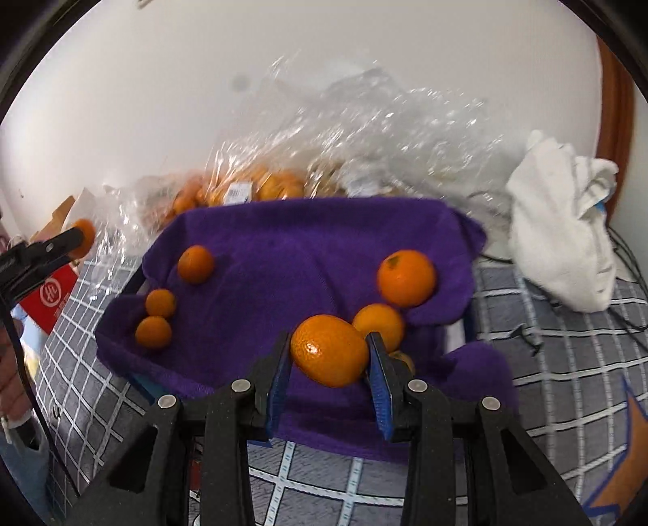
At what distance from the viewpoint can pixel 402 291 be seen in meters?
0.165

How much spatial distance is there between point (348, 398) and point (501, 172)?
0.323 meters

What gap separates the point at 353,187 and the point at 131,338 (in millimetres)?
297

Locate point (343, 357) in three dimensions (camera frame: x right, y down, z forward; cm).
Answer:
(0.6, 3.4, 10.0)

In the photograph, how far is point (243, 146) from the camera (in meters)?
0.335

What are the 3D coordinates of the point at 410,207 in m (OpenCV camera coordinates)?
(0.079, -0.066, 0.226)

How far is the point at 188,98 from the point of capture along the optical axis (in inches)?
12.47

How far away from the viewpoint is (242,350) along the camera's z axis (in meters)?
0.179

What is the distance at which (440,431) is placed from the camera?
2.15 inches

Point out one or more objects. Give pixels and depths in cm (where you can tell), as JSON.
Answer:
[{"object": "bunched white cloth", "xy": [563, 226]}, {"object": "smaller mandarin", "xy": [329, 350], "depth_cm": 10.1}, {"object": "purple towel", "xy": [283, 251], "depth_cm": 25.2}]

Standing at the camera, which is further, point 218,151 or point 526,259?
point 218,151

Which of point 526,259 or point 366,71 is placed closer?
point 526,259

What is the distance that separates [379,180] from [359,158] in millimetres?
48

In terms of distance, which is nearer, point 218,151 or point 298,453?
point 298,453

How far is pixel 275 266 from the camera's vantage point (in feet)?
0.783

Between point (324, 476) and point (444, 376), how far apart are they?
9.4 centimetres

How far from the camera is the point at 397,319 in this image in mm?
150

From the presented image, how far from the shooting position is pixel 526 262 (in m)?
0.167
